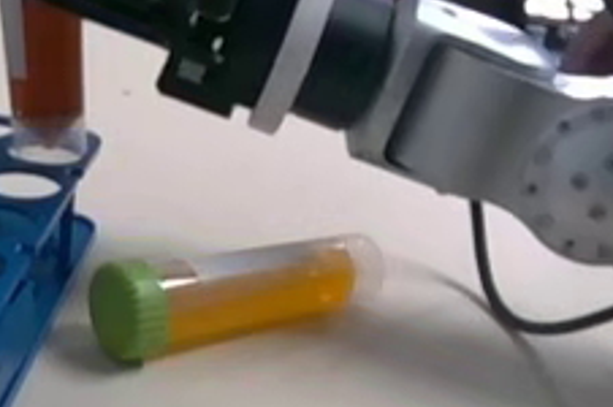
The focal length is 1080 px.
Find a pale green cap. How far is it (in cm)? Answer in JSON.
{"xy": [126, 297], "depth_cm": 35.2}
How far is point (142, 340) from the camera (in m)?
0.355
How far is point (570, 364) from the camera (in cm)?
40.3
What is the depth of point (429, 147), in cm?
36.6
